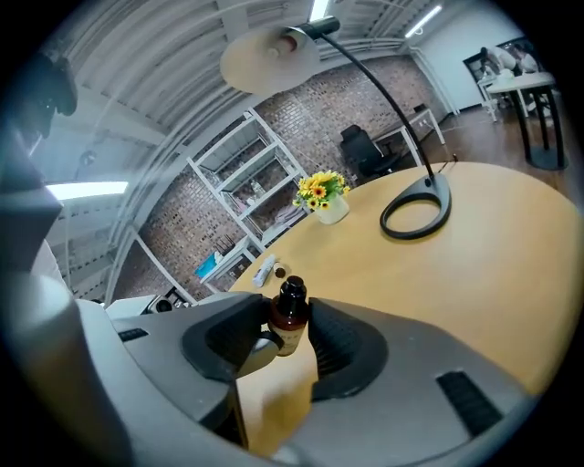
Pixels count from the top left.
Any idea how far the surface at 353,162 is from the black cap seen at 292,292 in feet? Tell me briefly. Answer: I get 8.7 feet.
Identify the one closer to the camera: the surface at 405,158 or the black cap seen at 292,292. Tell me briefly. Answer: The black cap seen at 292,292 is closer.
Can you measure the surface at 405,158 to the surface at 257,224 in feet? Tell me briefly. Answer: approx 10.7 feet
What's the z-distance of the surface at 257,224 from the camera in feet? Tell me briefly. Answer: Roughly 7.5 feet from the viewpoint.
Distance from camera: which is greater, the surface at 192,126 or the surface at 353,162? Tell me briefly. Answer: Farther: the surface at 353,162
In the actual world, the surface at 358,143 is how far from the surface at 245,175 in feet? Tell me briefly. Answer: Roughly 5.8 feet in a straight line.
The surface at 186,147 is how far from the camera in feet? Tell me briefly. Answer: Its depth is about 6.1 feet.
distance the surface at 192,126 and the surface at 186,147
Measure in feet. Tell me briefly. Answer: Around 1.7 feet, point to point.
